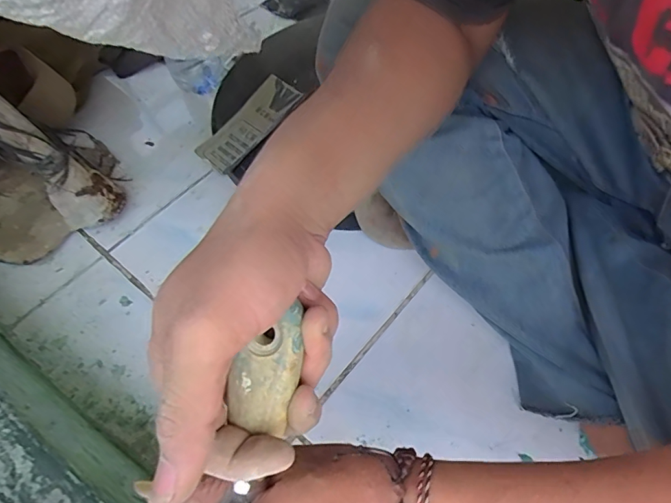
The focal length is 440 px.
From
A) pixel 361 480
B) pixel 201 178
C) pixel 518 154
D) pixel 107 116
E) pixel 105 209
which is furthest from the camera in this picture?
pixel 107 116

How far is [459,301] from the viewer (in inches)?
16.89

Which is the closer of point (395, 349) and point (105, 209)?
point (395, 349)

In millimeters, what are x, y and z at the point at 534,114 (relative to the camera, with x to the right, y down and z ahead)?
(162, -111, 347)

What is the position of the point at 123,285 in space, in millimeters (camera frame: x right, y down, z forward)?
(-224, 37, 491)

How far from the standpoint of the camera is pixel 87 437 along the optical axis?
35.1 cm

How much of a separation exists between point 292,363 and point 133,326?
1.084 ft

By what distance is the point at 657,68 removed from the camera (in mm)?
194

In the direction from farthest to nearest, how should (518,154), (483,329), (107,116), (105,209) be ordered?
(107,116)
(105,209)
(483,329)
(518,154)

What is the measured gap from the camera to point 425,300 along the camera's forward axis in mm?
437

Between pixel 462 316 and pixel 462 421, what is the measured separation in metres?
0.099

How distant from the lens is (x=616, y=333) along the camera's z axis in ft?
0.938

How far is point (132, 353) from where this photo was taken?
1.460ft

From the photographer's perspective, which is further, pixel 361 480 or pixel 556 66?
pixel 556 66

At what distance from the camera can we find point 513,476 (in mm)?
186

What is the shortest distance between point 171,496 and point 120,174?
510mm

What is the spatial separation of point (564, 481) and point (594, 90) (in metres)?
0.303

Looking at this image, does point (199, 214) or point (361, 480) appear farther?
point (199, 214)

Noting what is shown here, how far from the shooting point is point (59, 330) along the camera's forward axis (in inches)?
18.48

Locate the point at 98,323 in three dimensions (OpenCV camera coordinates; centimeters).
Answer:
(-24.0, 7.3, 47.1)

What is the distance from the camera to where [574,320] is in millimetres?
314

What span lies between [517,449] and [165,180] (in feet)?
1.609

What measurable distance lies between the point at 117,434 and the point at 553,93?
0.474 meters
